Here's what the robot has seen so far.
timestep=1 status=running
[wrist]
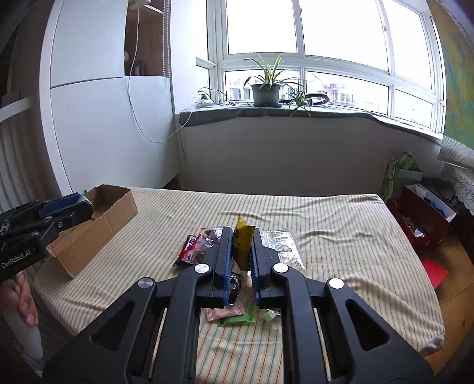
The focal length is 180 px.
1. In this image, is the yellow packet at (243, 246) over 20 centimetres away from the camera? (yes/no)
No.
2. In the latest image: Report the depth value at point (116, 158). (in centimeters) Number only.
51.7
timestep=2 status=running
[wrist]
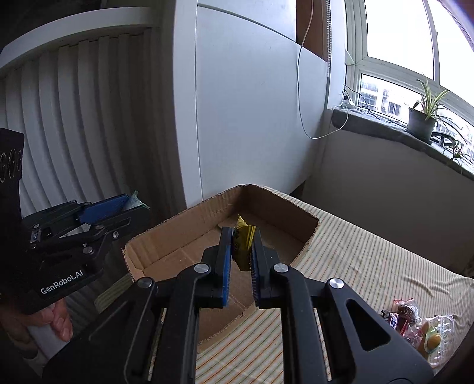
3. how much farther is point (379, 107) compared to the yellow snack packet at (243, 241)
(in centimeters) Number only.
85.6
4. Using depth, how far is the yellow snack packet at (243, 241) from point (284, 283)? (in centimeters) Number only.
3.8
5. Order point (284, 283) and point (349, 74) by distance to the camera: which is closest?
point (284, 283)
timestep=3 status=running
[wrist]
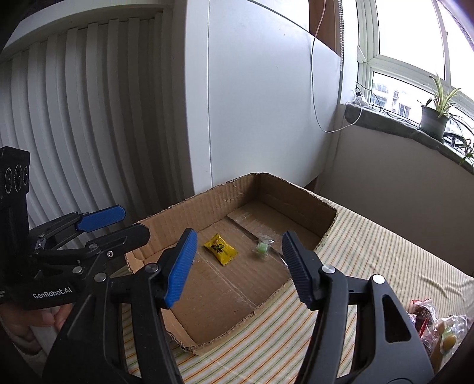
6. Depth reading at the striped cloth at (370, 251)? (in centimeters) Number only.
23.3
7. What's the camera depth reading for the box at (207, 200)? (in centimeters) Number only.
27.4
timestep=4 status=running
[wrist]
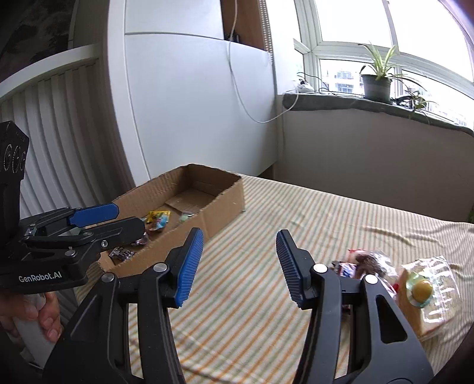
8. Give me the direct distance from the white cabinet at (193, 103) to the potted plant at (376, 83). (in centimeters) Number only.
68.6
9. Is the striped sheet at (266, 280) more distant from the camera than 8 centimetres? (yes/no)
Yes.
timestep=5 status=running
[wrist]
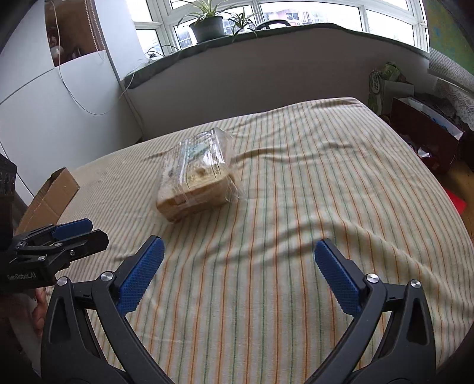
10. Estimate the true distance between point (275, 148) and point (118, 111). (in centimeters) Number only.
77.3
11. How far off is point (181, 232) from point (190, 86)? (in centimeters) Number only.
66.0
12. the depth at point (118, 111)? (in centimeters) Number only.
64.1
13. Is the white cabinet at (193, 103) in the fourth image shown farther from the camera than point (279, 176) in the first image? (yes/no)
No.
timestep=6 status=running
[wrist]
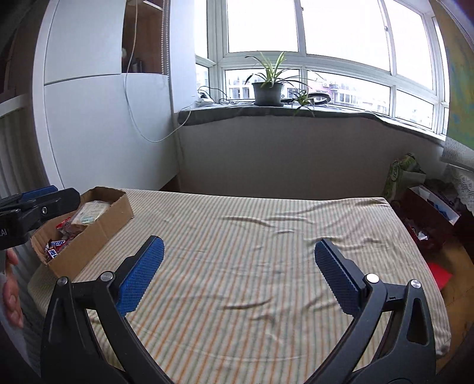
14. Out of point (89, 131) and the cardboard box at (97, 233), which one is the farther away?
point (89, 131)
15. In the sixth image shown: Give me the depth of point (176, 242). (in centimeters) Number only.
30.7
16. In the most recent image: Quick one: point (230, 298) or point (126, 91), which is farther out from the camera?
point (126, 91)
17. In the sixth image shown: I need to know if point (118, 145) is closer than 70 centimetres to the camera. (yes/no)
Yes.
